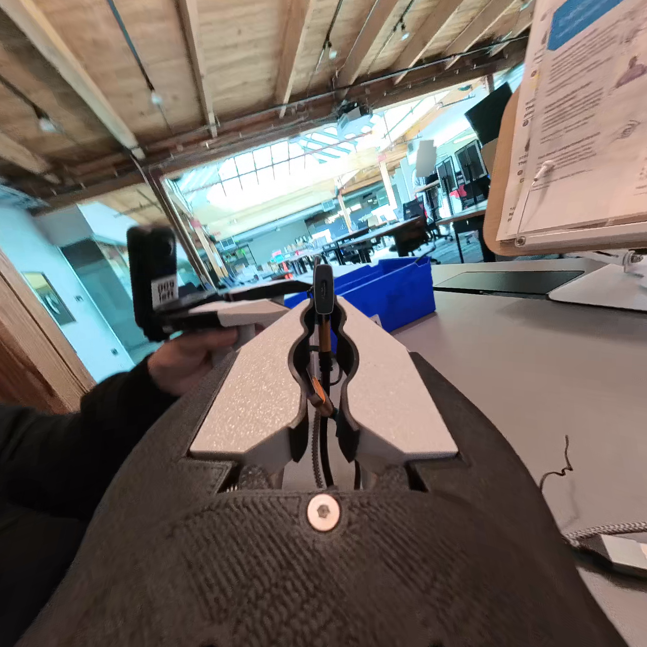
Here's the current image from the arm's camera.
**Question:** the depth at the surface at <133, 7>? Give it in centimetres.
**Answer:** 248.1

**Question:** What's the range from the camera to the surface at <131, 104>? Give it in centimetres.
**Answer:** 357.3

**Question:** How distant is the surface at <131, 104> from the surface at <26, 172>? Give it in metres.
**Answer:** 1.897

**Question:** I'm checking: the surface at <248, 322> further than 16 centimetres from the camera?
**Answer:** yep

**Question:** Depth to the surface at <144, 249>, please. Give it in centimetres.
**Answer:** 26.0

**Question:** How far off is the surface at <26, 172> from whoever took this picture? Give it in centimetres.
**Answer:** 389.2

